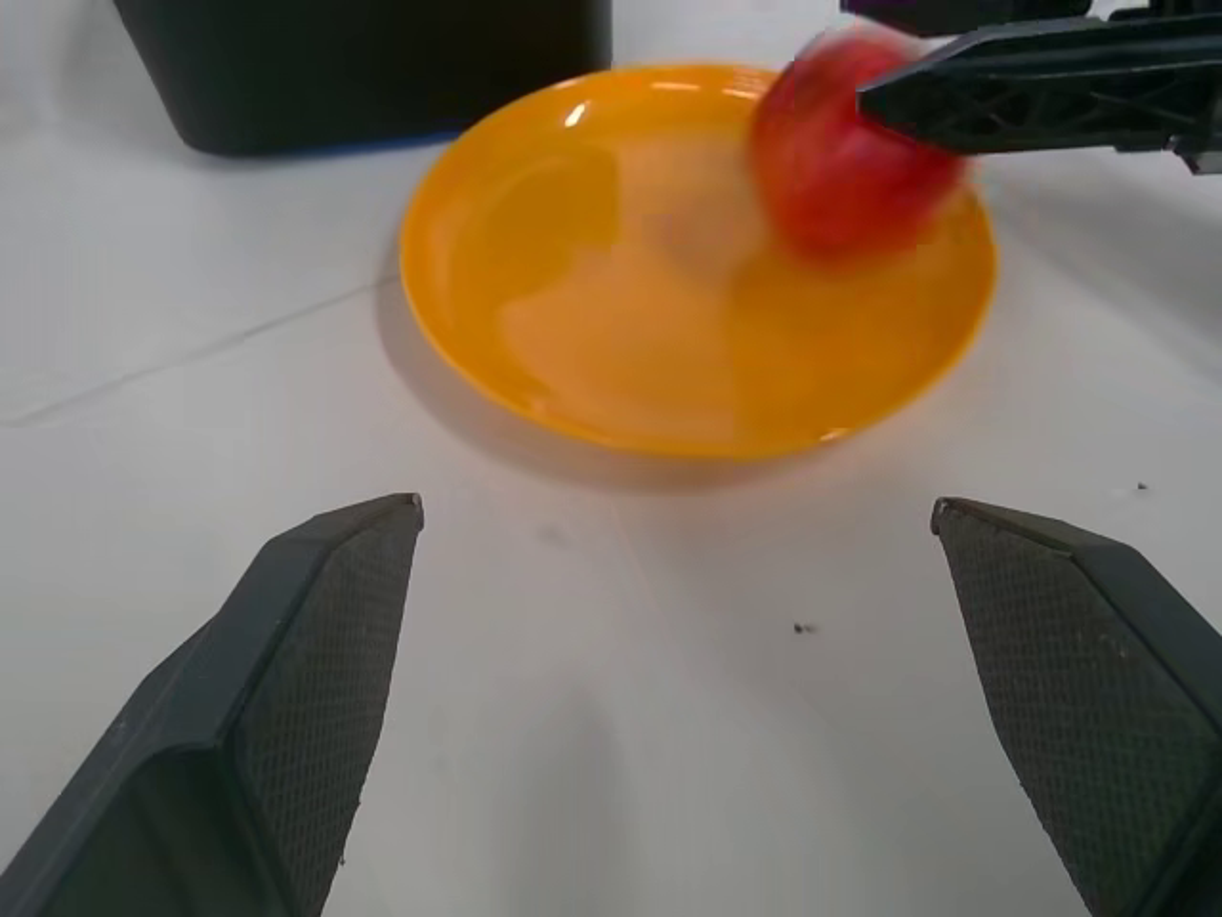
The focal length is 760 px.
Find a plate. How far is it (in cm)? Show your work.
Location: (575, 362)
Edge pixels: (401, 263), (997, 263)
Size in the image = 997 - 401 = 596 px
Real size ~ 19.2 cm
Depth = focal length * real size / size in the image = 760 * 19.2 / 596 = 24.5 cm
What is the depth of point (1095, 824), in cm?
6.9
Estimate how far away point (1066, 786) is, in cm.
7.4
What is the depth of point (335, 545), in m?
0.076
